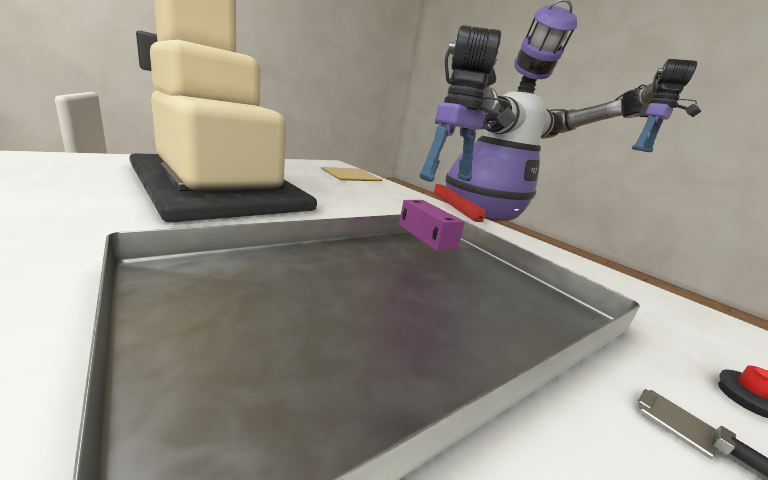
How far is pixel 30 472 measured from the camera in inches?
9.66

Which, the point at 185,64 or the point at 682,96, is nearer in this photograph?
the point at 185,64

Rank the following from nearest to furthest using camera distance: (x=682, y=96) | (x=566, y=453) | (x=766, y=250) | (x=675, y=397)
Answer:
(x=566, y=453) < (x=675, y=397) < (x=766, y=250) < (x=682, y=96)

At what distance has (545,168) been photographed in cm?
366.3

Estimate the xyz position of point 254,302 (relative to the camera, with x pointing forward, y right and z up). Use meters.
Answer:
(0.472, -0.186, -0.090)

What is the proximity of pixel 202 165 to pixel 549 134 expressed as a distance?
1.38 metres

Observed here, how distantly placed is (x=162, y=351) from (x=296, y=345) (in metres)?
0.14

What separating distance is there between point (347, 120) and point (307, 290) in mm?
4373

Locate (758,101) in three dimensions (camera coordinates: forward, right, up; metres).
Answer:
(2.455, 2.800, 1.035)

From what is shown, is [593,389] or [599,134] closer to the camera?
[593,389]

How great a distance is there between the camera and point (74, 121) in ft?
4.25

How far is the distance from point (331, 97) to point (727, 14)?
12.250 feet

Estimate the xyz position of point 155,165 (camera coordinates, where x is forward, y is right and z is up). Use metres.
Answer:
(0.923, -0.642, 0.209)

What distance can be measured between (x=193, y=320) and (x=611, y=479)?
48.8 cm

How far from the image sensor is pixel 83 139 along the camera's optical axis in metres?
1.38

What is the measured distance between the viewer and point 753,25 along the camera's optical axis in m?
2.42

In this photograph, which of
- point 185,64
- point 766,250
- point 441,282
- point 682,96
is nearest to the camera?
point 441,282

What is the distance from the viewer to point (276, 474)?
0.874ft

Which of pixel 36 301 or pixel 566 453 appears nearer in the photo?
pixel 566 453

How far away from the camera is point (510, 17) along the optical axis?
3.73 m

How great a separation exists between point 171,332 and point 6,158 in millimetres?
987

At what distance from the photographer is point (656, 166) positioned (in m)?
2.94

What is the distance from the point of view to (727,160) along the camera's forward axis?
261.3 centimetres
